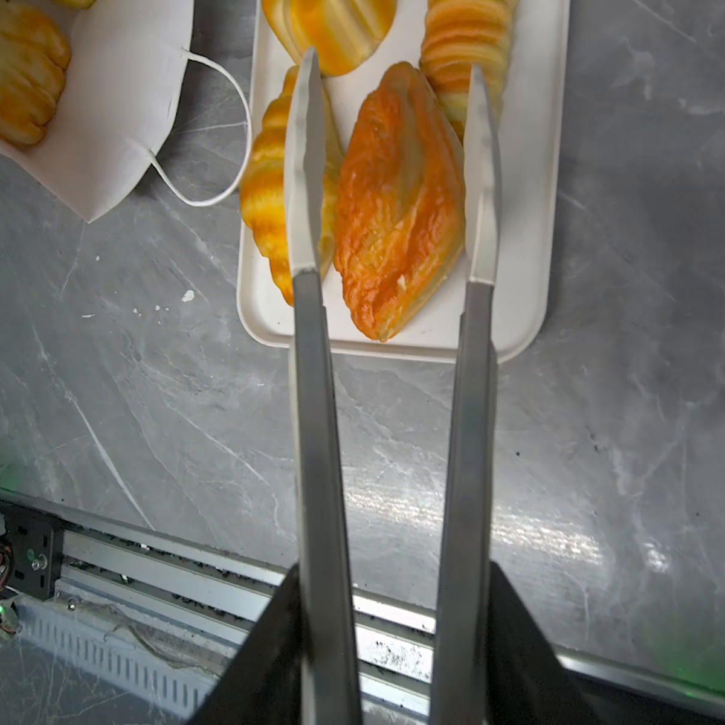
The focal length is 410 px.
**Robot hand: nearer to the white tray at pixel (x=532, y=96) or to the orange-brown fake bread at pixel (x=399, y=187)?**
the orange-brown fake bread

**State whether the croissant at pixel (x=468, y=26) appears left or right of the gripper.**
right

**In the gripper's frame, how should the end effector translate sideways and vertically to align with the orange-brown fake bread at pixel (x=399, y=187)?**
right: 0.006 meters; up: 0.064 meters

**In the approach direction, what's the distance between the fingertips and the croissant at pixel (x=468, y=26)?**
0.220 meters

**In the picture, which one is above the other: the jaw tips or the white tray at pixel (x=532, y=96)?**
the white tray at pixel (x=532, y=96)

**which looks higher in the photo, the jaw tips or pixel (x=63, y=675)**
the jaw tips

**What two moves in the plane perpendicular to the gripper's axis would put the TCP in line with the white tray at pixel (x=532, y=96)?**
right: 0.087 meters; up: 0.105 meters

